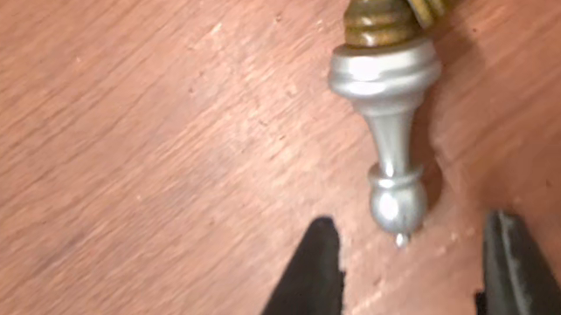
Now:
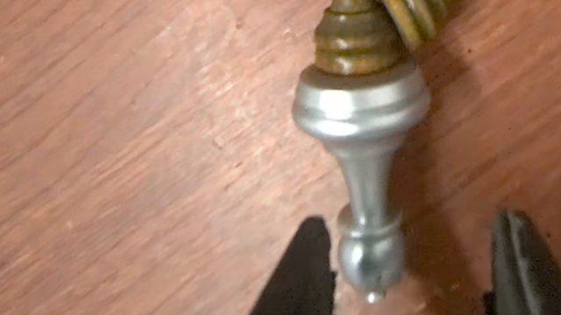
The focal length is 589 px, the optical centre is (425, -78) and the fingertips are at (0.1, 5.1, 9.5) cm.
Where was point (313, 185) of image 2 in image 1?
[345, 152]
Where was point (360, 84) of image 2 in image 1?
[383, 51]
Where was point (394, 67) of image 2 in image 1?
[411, 39]
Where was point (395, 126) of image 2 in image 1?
[415, 85]
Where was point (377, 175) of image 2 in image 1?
[400, 131]
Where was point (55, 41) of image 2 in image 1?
[123, 42]
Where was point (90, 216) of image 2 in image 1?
[156, 190]
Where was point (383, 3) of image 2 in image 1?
out of view
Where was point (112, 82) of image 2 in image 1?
[172, 74]
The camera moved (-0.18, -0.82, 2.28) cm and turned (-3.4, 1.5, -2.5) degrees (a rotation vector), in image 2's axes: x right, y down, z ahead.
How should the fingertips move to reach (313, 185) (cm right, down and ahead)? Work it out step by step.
Match in image 1: (345, 152)
Lens distortion: small
Corrected for the turn = (345, 152) rotated by (3.4, -1.5, 2.5) degrees = (322, 109)
Parallax in y = 109 - 185 = -76 px
Pixels from centre = 109 - (-78) = 187 px
Depth = (focal length × move down - pixels from centre × move ahead) / parallax = (589 × (-0.82) - 187 × 2.28) / (-76) = (-482.98 - 426.36) / (-76) = -909.34 / (-76) = 12.0 cm
Right of the camera ≈ -2.3 cm
Down from the camera ≈ 5.0 cm
Offset = (right, down, depth) - fingertips = (-2.3, 5.0, 12.0) - (0.1, 5.1, 9.5) = (-2.4, -0.1, 2.5) cm
Would the fingertips close on that exact spot? no
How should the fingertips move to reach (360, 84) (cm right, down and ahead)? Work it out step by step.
Match in image 1: (383, 51)
Lens distortion: small
Corrected for the turn = (383, 51) rotated by (3.4, -1.5, 2.5) degrees = (363, 13)
Parallax in y = 13 - 84 = -71 px
Pixels from centre = 13 - (-78) = 91 px
Depth = (focal length × move down - pixels from centre × move ahead) / parallax = (589 × (-0.82) - 91 × 2.28) / (-71) = (-482.98 - 207.48) / (-71) = -690.46 / (-71) = 9.7 cm
Right of the camera ≈ -1.1 cm
Down from the camera ≈ 2.5 cm
Offset = (right, down, depth) - fingertips = (-1.1, 2.5, 9.7) - (0.1, 5.1, 9.5) = (-1.2, -2.6, 0.2) cm
Would the fingertips close on that exact spot? no
